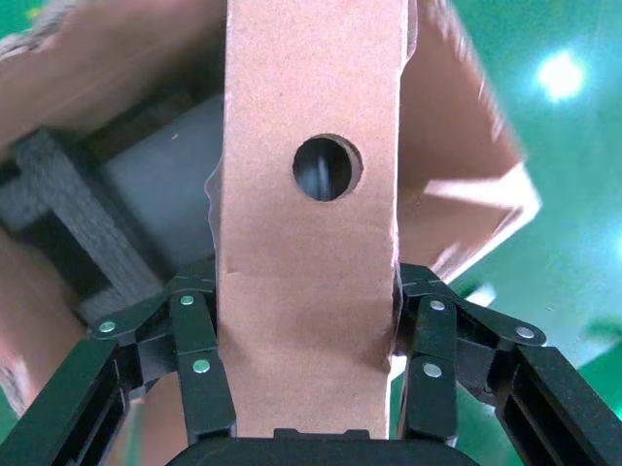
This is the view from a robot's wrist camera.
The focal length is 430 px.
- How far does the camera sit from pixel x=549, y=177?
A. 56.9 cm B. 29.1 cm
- A. 56.9 cm
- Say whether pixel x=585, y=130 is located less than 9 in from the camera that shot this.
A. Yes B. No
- B. No
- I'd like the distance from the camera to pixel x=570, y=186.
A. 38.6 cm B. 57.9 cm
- B. 57.9 cm
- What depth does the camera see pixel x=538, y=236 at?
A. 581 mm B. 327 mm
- A. 581 mm
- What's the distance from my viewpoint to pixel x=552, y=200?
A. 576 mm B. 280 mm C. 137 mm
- A. 576 mm
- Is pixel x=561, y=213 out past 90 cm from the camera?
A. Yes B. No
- B. No
